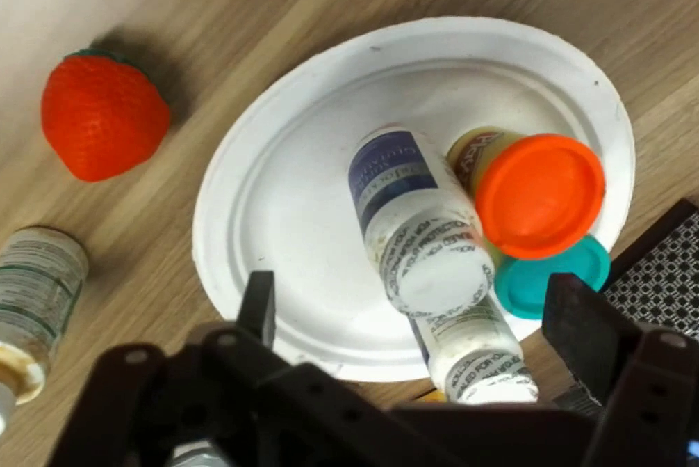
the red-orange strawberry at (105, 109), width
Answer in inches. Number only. 1.7
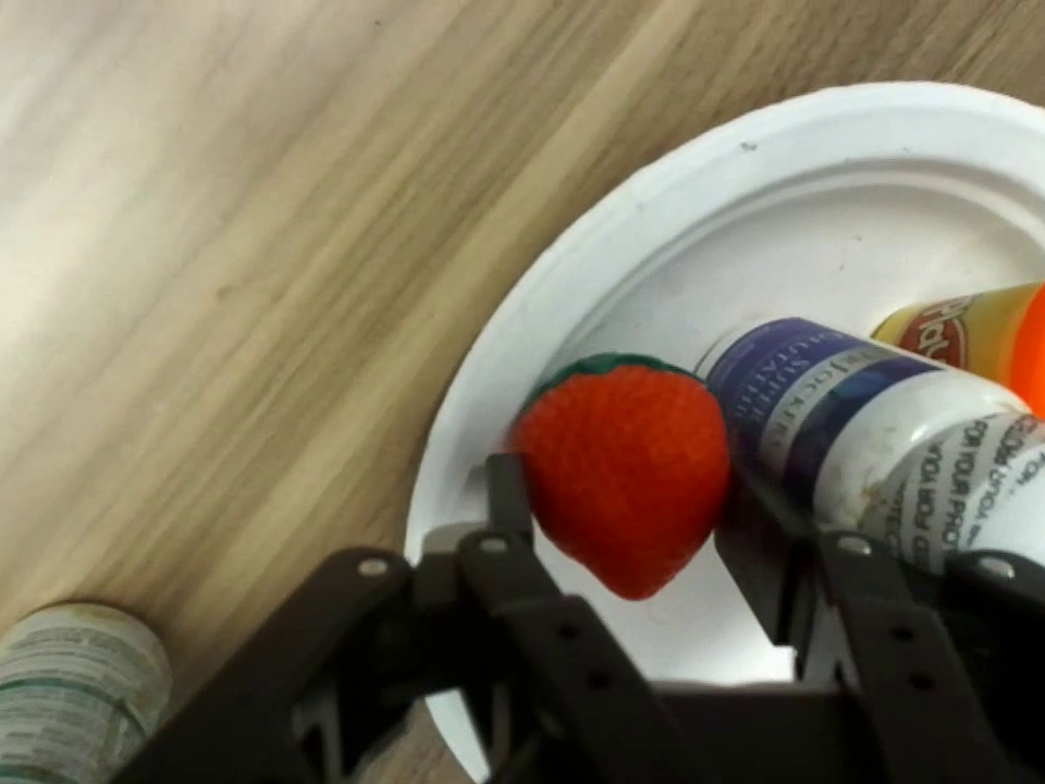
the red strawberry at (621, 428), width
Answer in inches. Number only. 1.7
